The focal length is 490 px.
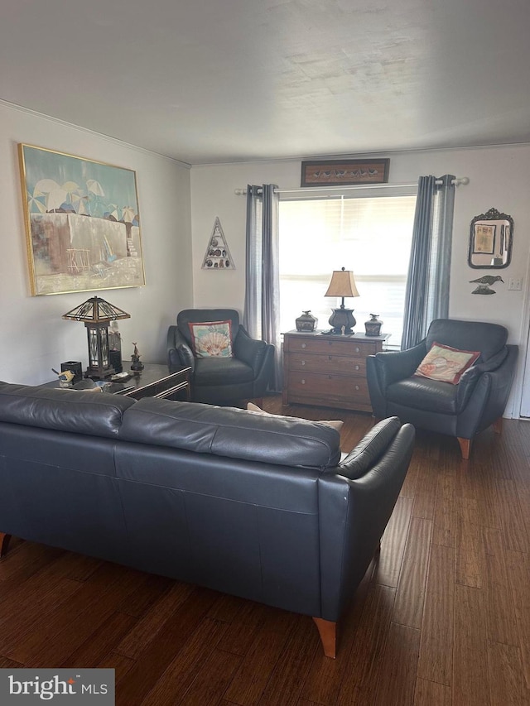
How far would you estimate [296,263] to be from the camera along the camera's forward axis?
16.7ft

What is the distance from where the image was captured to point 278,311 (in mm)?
5094

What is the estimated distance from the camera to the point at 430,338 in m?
4.37

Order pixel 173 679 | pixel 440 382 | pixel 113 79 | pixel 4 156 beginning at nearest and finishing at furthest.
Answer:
pixel 173 679 → pixel 113 79 → pixel 4 156 → pixel 440 382

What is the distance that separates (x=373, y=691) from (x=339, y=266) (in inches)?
153

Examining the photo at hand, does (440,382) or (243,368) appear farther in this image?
(243,368)

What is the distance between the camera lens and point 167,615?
1.95 metres

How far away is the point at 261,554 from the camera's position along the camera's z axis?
1731 millimetres

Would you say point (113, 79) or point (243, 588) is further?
point (113, 79)

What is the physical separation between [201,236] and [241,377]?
1761 mm

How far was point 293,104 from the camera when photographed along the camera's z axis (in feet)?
10.1

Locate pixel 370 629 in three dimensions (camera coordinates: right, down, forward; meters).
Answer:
(0.41, 1.06, 1.90)

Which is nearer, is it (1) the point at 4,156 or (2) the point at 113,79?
(2) the point at 113,79

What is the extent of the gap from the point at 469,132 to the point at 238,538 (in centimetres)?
350

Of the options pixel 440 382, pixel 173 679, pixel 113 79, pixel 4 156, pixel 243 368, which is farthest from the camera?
pixel 243 368

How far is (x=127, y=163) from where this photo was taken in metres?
4.29

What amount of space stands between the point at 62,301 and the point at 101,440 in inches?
84.7

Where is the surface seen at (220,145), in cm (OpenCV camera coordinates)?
(-38, -179, 425)

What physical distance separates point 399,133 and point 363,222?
1035 millimetres

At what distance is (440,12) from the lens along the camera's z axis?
1.91 m

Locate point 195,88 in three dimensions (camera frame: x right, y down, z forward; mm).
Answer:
(-389, -1489, 2777)

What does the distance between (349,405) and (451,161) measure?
2.34m

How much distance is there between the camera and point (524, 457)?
3.60 m
